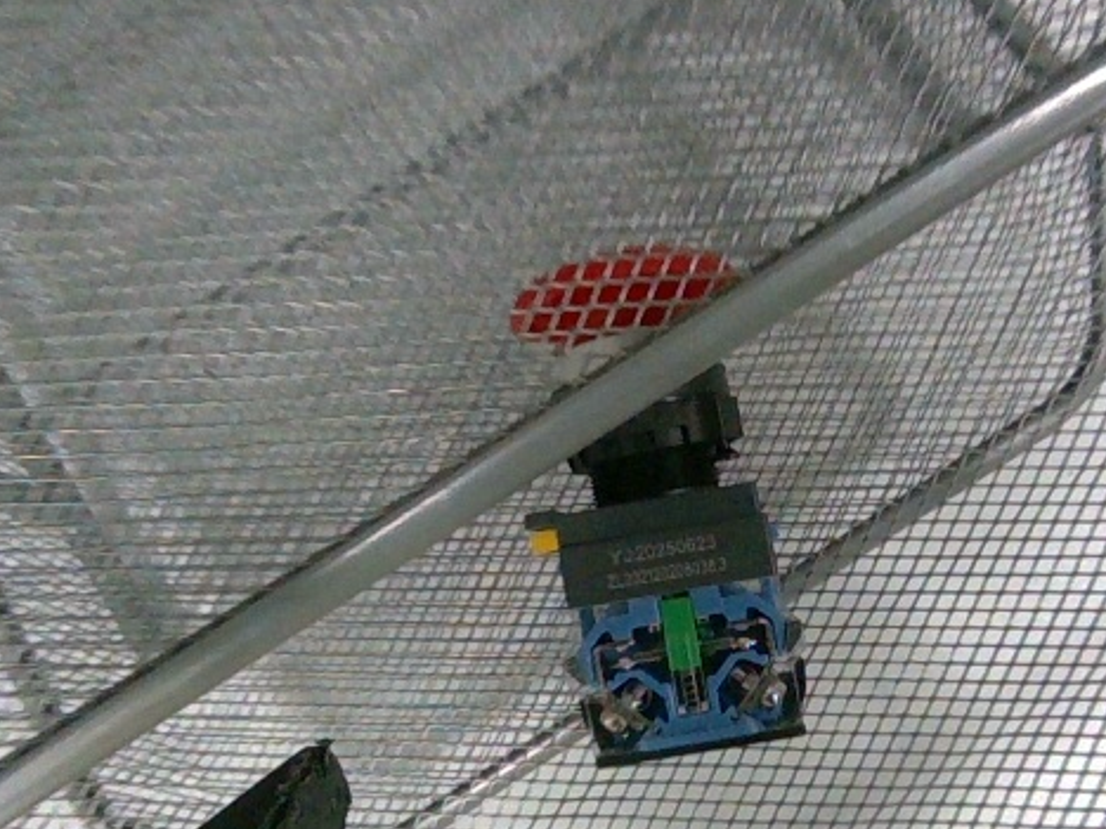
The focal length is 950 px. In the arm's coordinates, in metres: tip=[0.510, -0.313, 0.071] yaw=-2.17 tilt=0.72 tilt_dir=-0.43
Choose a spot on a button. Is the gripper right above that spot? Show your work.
Button: pixel (665, 568)
Spot straight below the gripper: (719, 749)
Gap right in the picture ~ -0.008 m
Gap up in the picture ~ 0.027 m
Picture right, in the arm's axes = (cos(yaw), sin(yaw)) = (cos(-2.17), sin(-2.17)) = (-0.564, -0.826)
Picture up, in the arm's axes = (-sin(yaw), cos(yaw)) = (0.826, -0.564)
Move = gap right * picture right + gap up * picture up = -0.008 * (-0.564, -0.826) + 0.027 * (0.826, -0.564) = (0.027, -0.009) m
Goal = tip + move = (0.510, -0.313) + (0.027, -0.009) = (0.537, -0.322) m
Length of the move = sqrt(0.027**2 + (-0.009)**2) = 0.028 m
Lined up (within 0.02 m)? 0.028 >= 0.02, so no
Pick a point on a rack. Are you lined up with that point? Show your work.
Rack: pixel (580, 433)
Spot straight below the gripper: (719, 749)
Gap right in the picture ~ -0.015 m
Gap up in the picture ~ 0.037 m
Picture right, in the arm's axes = (cos(yaw), sin(yaw)) = (cos(-2.17), sin(-2.17)) = (-0.564, -0.826)
Picture up, in the arm's axes = (-sin(yaw), cos(yaw)) = (0.826, -0.564)
Move = gap right * picture right + gap up * picture up = -0.015 * (-0.564, -0.826) + 0.037 * (0.826, -0.564) = (0.039, -0.008) m
Goal = tip + move = (0.510, -0.313) + (0.039, -0.008) = (0.549, -0.321) m
Length of the move = sqrt(0.039**2 + (-0.008)**2) = 0.040 m
Lined up (within 0.02 m)? 0.040 >= 0.02, so no
